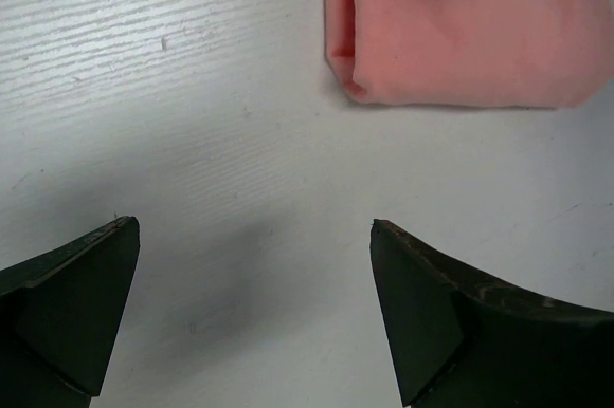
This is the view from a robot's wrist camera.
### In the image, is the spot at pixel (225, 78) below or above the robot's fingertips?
Above.

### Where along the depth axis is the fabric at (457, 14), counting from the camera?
211 mm.

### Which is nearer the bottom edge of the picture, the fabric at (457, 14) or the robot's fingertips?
The robot's fingertips.

